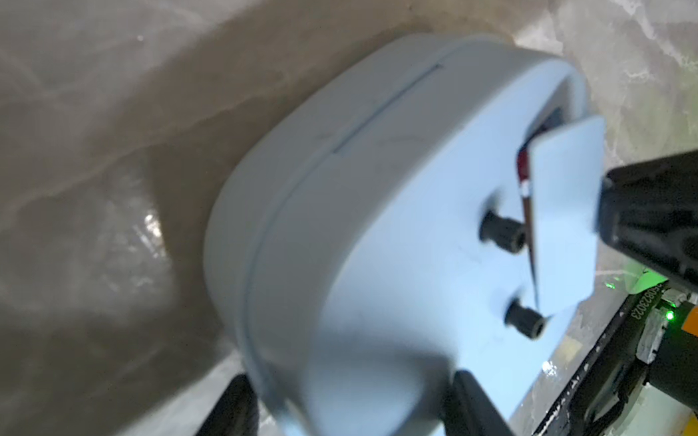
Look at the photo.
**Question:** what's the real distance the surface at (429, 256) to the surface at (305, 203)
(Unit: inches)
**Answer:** 1 in

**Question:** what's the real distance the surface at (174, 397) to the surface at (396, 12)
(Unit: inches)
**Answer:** 4 in

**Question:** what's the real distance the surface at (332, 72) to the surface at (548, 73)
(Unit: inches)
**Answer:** 2 in

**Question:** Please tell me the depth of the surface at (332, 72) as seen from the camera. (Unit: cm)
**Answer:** 10 cm

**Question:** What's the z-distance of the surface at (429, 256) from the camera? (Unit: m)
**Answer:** 0.08 m

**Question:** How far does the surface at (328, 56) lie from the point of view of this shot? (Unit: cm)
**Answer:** 10 cm

